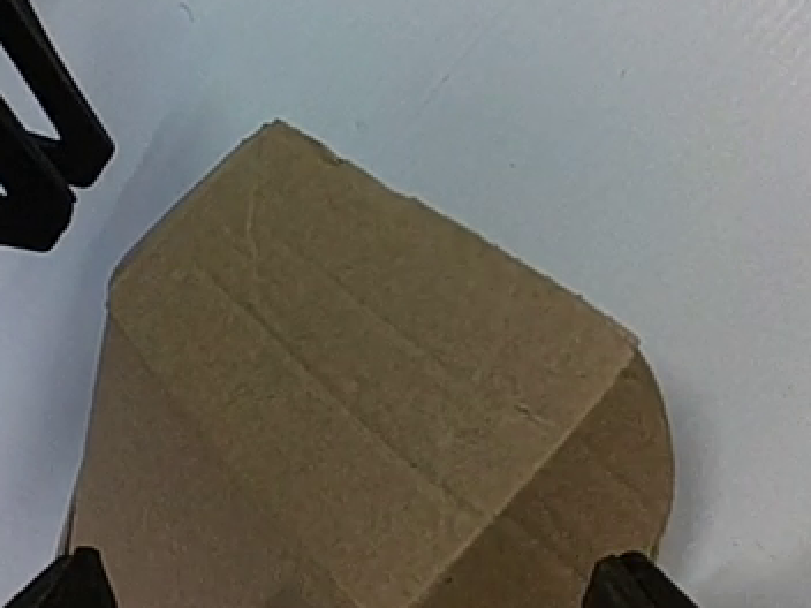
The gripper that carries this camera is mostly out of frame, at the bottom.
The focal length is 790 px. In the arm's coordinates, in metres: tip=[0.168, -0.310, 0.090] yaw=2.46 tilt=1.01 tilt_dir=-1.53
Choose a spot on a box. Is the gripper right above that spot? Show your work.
Box: at (376, 445)
Spot straight below the gripper: (441, 581)
Gap right in the image: about -0.016 m
Gap up in the image: about 0.020 m
Image right, in the arm's axes = (cos(yaw), sin(yaw)) = (cos(2.46), sin(2.46)) = (-0.777, 0.630)
Image up, in the arm's axes = (-sin(yaw), cos(yaw)) = (-0.630, -0.777)
Move = gap right * image right + gap up * image up = -0.016 * (-0.777, 0.630) + 0.020 * (-0.630, -0.777) = (0.000, -0.026) m
Target = tip + move = (0.168, -0.310) + (0.000, -0.026) = (0.168, -0.336) m
Length of the move = sqrt(0.000^2 + (-0.026)^2) = 0.026 m
Lined up (within 0.02 m)? 0.026 >= 0.02, so no
